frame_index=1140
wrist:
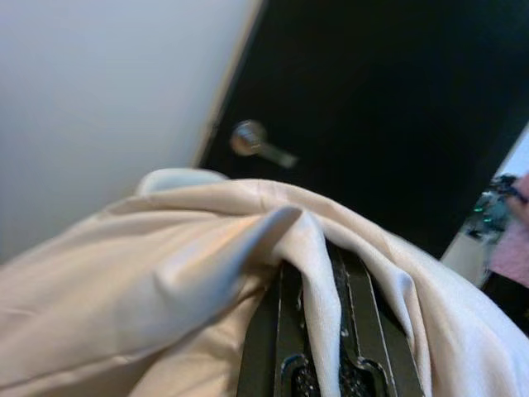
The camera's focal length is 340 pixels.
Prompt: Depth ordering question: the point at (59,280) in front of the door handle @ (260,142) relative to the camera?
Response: yes

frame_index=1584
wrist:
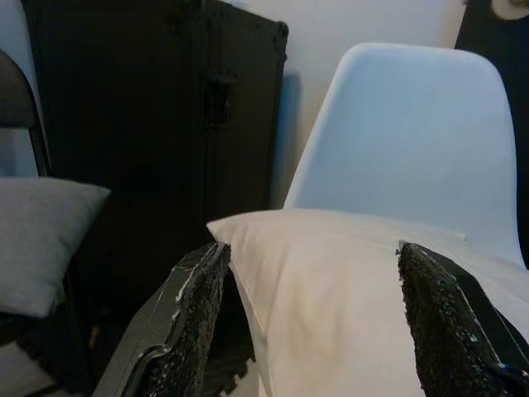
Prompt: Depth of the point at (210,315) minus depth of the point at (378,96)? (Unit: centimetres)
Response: -41.2

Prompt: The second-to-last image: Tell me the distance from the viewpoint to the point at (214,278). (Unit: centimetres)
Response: 8.2

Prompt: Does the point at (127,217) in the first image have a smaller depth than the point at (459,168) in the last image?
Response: yes

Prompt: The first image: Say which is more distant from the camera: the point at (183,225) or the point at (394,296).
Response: point at (183,225)

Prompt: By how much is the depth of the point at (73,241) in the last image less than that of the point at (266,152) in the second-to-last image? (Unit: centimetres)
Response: 23.2

